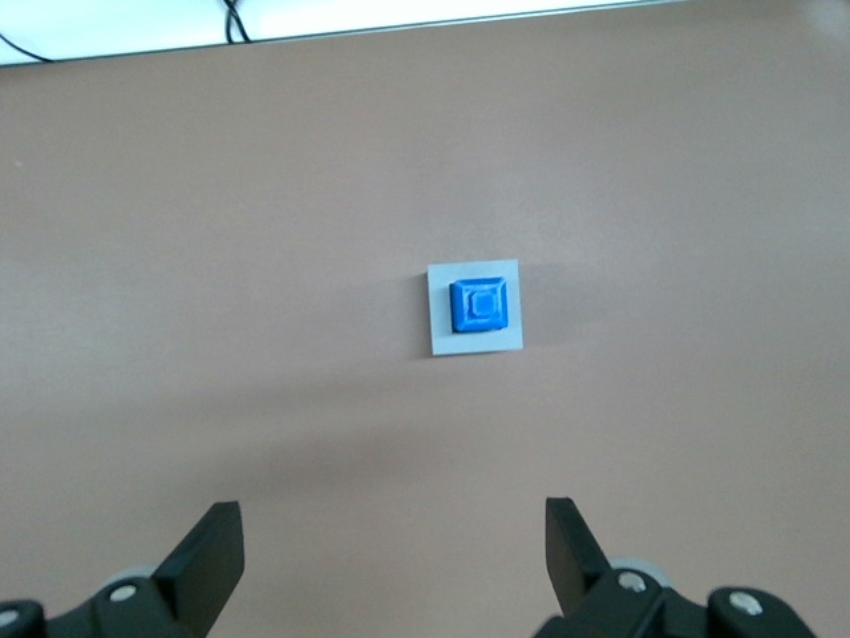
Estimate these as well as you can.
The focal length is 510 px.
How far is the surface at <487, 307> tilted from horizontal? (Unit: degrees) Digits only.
10
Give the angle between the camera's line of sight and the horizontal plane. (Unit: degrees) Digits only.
89
